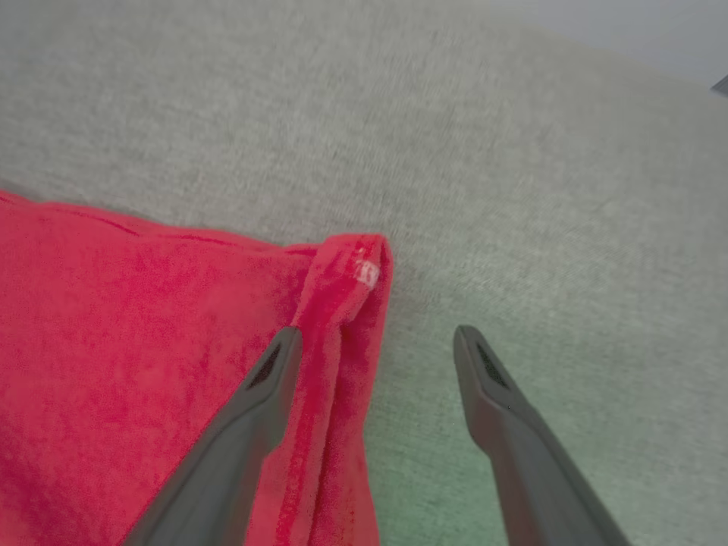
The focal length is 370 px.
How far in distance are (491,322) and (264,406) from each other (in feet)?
0.329

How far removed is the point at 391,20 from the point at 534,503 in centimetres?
20.6

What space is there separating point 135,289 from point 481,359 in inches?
4.77

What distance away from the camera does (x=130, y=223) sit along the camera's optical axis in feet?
0.474

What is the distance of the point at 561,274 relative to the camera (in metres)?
0.155

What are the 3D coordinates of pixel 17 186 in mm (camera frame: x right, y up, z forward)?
(-142, 35, 150)

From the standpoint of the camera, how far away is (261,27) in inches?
7.04

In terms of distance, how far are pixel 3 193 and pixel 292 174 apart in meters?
0.113

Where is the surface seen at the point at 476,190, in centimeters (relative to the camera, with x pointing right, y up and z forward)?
(4.9, 3.5, 16.2)

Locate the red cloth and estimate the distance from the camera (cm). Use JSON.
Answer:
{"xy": [73, 342], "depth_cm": 12.9}

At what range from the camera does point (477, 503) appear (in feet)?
0.439

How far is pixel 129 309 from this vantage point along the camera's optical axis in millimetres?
134

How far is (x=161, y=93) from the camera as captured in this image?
0.165m

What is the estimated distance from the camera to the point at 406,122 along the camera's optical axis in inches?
6.64

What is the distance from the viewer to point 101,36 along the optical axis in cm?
17.3
